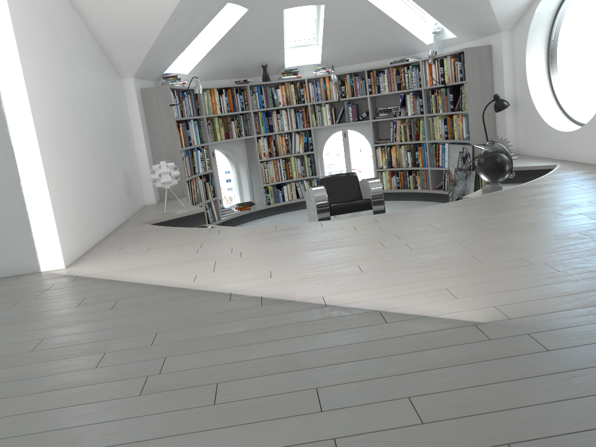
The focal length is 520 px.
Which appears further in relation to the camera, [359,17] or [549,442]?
[359,17]

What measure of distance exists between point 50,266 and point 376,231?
2.24m

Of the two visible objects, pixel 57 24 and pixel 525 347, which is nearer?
pixel 525 347

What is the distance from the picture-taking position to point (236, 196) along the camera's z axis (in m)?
18.3

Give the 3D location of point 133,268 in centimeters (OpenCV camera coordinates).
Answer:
(-106, 39, 333)

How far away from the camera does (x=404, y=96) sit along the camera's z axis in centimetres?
765

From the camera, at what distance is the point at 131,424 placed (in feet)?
5.06

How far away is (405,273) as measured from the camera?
8.37 ft

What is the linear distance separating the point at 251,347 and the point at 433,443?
844mm

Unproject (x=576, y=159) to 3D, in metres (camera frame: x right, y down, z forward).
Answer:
(2.82, -0.49, 5.22)

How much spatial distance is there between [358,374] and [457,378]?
0.31 m

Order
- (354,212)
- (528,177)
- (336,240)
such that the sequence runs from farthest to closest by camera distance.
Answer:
(354,212) > (528,177) > (336,240)

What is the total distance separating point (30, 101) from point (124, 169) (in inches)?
81.2

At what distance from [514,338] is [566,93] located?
857 inches

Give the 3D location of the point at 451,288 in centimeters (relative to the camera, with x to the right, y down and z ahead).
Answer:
(68, 36, 228)

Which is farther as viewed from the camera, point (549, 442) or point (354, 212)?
point (354, 212)

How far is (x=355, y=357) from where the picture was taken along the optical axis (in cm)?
177

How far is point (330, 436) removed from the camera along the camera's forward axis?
136cm

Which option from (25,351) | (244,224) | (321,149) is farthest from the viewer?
(321,149)

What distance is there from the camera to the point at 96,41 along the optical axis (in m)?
5.06

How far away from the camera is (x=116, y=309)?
2573 millimetres

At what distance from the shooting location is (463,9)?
600cm

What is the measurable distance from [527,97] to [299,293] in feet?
15.5
